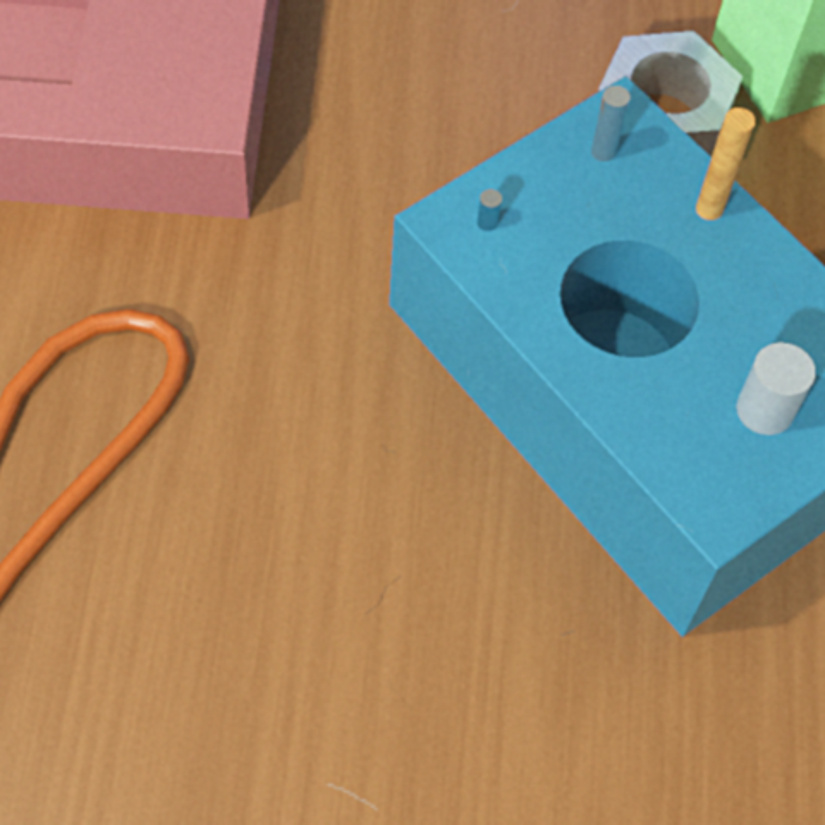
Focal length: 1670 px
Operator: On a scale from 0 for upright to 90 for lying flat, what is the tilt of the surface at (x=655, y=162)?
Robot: 90 degrees.
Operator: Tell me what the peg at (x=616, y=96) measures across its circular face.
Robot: 0.7 centimetres.
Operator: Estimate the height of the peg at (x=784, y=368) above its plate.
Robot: 2.1 centimetres.
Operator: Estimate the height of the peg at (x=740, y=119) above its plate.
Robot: 3.8 centimetres.
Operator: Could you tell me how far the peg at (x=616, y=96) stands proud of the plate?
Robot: 2.4 centimetres.
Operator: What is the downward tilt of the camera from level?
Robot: 61 degrees.
